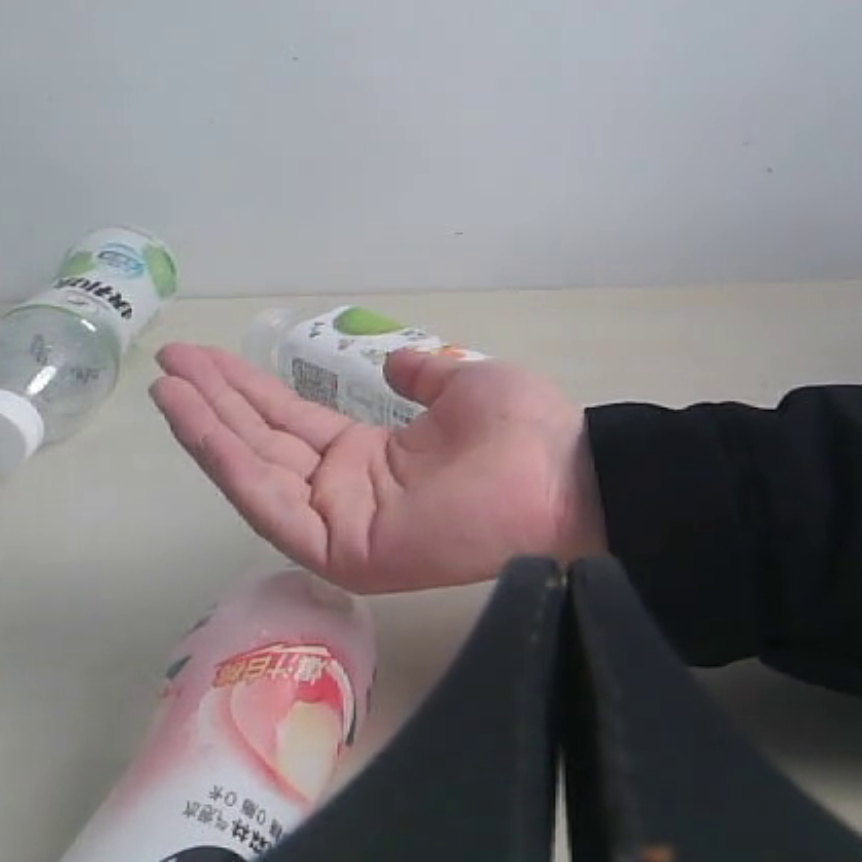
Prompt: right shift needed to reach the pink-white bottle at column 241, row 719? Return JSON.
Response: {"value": false}

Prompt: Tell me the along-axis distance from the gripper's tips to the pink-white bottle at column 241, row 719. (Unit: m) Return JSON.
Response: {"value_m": 0.144}

